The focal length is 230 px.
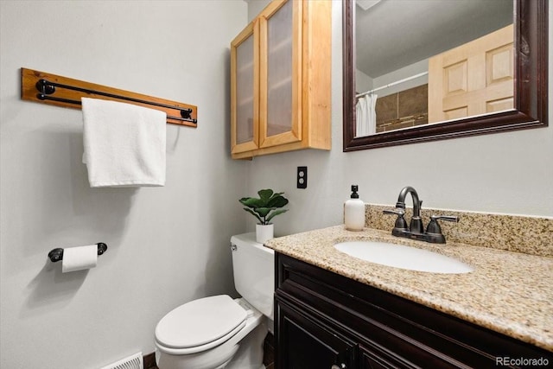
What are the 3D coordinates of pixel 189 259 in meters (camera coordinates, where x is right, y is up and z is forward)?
(-0.58, -0.50, 1.55)

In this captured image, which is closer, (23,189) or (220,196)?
(23,189)

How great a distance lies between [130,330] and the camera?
1327 mm

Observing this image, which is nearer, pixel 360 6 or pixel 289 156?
pixel 360 6

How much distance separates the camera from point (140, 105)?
1.38m

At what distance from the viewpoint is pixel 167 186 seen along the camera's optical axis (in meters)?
1.46

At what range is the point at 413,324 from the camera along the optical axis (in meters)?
0.47

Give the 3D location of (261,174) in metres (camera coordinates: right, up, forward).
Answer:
(-0.11, 0.08, 1.71)

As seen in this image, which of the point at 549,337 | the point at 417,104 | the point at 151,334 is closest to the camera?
the point at 549,337

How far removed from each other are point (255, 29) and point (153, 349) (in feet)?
6.70

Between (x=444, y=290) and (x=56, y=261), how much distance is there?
155cm

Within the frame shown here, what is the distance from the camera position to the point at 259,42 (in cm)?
140

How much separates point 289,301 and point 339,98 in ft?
3.21

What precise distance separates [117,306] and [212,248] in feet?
1.99

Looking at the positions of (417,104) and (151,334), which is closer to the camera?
(417,104)

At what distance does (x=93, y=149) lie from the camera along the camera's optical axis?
1.09 m

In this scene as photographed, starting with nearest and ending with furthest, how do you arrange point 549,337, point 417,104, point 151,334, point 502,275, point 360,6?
point 549,337 → point 502,275 → point 417,104 → point 360,6 → point 151,334

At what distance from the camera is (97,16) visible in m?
1.25

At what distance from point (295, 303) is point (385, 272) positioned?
1.04 feet

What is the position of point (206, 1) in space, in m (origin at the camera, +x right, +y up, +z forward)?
(-0.48, 1.28, 1.61)

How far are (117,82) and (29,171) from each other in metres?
0.62

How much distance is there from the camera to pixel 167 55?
1.46 metres

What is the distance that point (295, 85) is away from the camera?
115 cm
